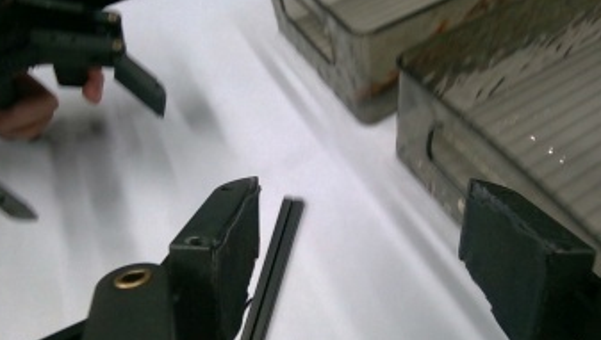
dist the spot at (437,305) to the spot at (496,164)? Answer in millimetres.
81 mm
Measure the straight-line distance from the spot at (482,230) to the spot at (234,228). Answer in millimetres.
57 mm
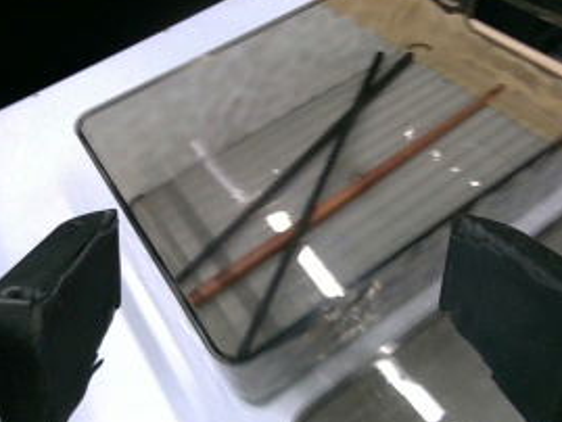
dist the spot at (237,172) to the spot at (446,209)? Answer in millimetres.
127 mm
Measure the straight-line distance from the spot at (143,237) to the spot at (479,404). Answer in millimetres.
166 mm
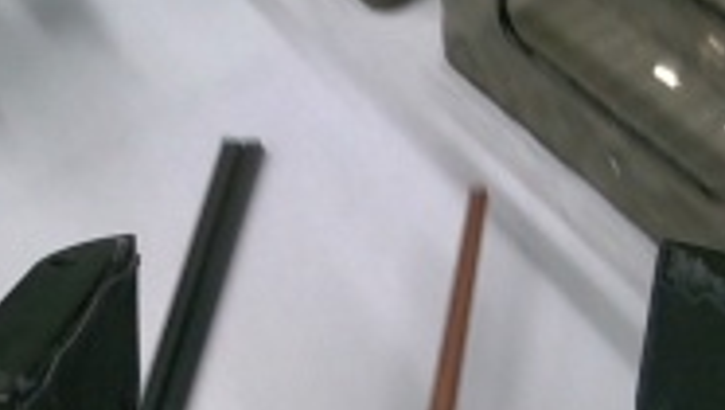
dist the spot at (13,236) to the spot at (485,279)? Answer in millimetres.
144 mm
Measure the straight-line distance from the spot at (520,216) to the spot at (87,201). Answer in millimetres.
132 mm
